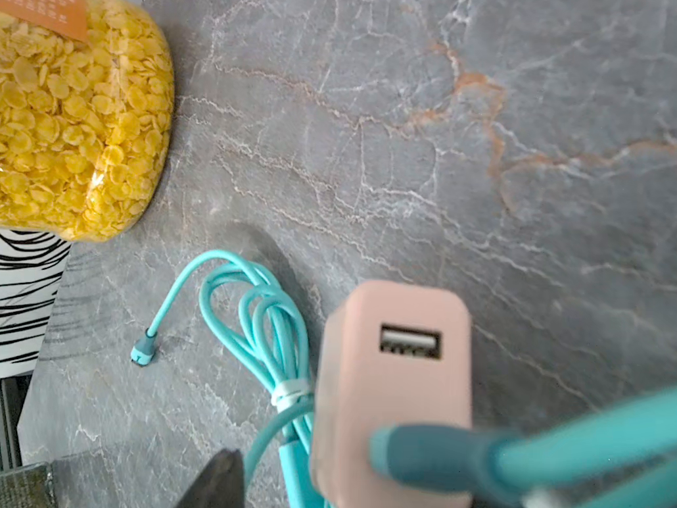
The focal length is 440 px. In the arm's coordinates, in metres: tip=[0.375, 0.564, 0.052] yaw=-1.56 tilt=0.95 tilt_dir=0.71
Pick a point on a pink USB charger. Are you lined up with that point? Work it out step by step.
Pink USB charger: at (393, 374)
Going straight down, the gripper lands at: (435, 441)
Error right in the image ~ 0.017 m (measured in the arm's xy plane; from this camera angle, the point appears left of the landing spot)
Error up in the image ~ 0.021 m
Image right, in the arm's axes = (cos(yaw), sin(yaw)) = (cos(-1.56), sin(-1.56)) = (0.011, -1.000)
Image up, in the arm's axes = (-sin(yaw), cos(yaw)) = (1.000, 0.011)
Move = error right * image right + error up * image up = 0.017 * (0.011, -1.000) + 0.021 * (1.000, 0.011) = (0.021, -0.017) m
Target = tip + move = (0.375, 0.564) + (0.021, -0.017) = (0.396, 0.547) m
Distance to move = sqrt(0.021**2 + (-0.017)**2) = 0.027 m
Lined up (within 0.02 m)? 0.027 >= 0.02, so no
